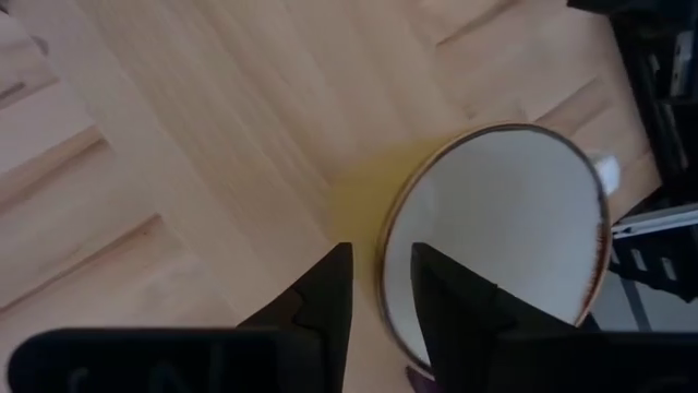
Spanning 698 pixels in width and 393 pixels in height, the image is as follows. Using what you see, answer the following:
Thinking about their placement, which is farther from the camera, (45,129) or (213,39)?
(45,129)

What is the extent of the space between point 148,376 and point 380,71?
200 millimetres

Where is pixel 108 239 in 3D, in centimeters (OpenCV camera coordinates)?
(-21.9, 3.6, 31.5)

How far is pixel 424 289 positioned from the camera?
8.8 centimetres

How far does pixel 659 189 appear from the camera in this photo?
1.660 feet

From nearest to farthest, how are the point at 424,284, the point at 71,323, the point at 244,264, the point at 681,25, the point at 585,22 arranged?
the point at 424,284, the point at 244,264, the point at 681,25, the point at 71,323, the point at 585,22

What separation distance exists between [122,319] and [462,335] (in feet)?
1.20

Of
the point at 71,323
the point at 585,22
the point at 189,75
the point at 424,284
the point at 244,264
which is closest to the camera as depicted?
the point at 424,284

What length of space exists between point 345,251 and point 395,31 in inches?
6.32

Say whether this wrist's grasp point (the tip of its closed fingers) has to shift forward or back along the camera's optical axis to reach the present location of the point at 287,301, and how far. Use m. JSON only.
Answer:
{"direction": "back", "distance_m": 0.042}

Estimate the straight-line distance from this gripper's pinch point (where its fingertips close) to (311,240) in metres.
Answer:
0.11

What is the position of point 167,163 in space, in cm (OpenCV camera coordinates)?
(-9.7, -1.9, 18.5)

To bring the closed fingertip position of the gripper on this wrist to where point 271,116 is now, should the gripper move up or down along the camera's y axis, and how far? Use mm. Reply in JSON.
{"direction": "up", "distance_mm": 65}

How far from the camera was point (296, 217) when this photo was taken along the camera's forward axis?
208 millimetres

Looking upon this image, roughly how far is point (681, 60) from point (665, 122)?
0.823 feet

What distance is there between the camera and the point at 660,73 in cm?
30.1

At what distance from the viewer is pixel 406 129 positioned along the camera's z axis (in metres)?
0.22

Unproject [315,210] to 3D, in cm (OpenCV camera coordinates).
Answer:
(-2.1, 0.6, 21.2)

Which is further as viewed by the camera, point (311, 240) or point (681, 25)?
point (681, 25)

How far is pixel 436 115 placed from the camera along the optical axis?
0.22m

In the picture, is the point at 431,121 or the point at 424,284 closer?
the point at 424,284

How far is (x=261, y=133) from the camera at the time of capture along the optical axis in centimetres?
19.4

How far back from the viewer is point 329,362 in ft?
0.22

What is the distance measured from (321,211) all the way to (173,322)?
23.1cm

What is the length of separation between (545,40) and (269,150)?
38.0 centimetres

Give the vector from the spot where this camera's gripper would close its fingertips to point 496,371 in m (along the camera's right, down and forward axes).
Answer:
(0.013, 0.008, -0.054)

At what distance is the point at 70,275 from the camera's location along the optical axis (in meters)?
0.31
